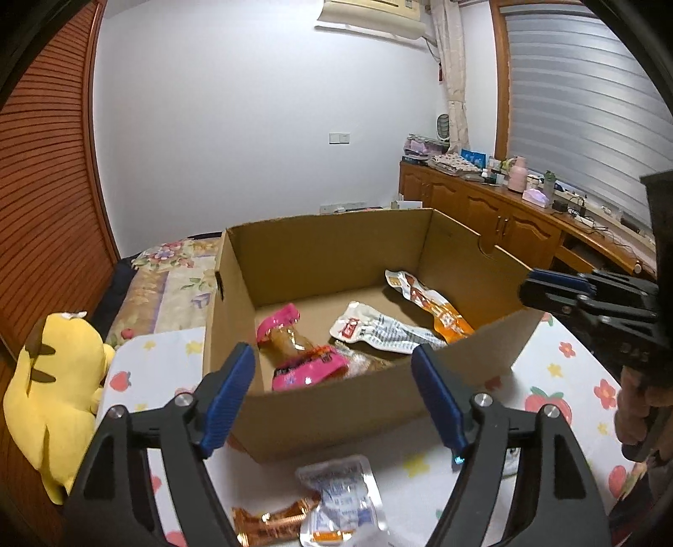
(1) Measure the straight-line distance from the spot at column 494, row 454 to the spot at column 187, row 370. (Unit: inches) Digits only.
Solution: 12
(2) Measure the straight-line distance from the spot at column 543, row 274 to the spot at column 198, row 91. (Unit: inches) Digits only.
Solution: 81
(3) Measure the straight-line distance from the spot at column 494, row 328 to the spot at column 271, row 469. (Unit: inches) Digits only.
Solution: 8
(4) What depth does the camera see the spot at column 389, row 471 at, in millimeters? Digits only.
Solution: 173
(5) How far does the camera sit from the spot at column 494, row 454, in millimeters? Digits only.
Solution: 46
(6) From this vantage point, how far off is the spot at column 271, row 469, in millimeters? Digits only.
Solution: 173
